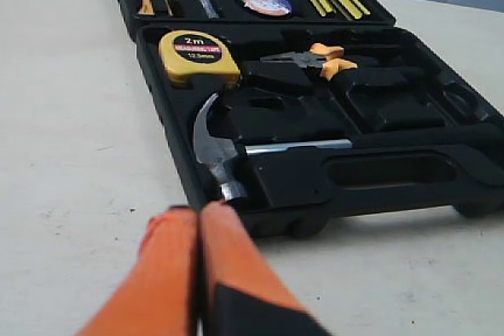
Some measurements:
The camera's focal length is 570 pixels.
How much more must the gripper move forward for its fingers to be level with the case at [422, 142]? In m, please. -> 0.260 m
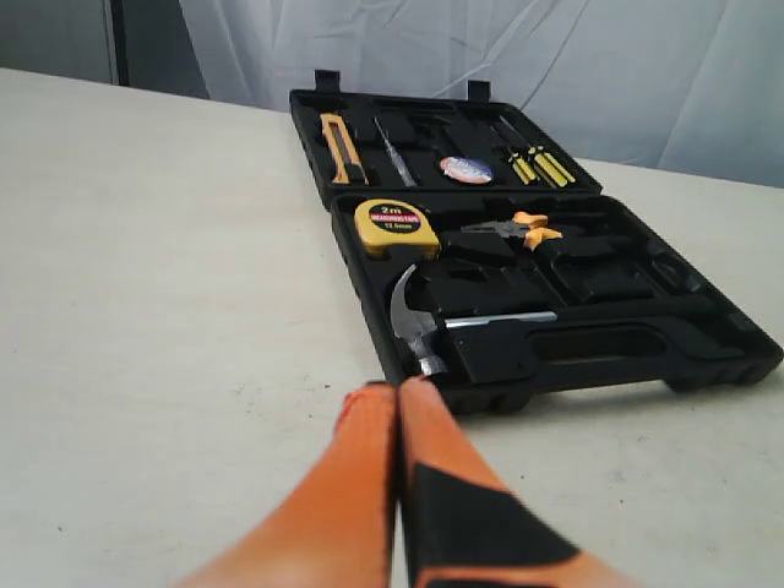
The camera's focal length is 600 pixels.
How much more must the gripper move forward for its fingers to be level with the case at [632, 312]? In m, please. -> 0.264 m
